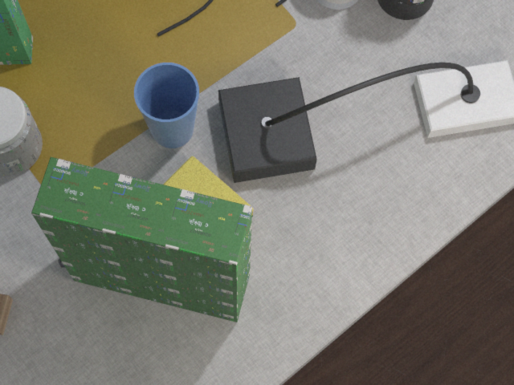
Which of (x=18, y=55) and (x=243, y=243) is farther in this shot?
(x=18, y=55)

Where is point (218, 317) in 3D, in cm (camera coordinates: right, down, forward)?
(-4.5, 14.6, 122.3)

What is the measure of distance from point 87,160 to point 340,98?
12.87 inches

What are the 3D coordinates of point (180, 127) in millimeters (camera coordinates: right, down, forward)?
(-89, -76, 1216)

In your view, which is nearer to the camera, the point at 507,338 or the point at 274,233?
the point at 274,233

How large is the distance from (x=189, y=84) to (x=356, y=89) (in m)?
0.203

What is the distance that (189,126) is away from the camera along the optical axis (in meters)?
1.238

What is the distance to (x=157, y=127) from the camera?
1.216m

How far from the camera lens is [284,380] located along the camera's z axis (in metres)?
1.214

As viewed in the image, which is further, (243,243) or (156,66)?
(156,66)

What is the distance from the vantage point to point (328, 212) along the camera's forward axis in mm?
1272

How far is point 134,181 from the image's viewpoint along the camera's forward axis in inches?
39.21

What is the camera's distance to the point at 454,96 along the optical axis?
1.294 meters

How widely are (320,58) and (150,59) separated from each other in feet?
0.711

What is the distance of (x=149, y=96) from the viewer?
4.098ft

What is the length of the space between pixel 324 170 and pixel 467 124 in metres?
0.185

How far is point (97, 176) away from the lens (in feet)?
3.272
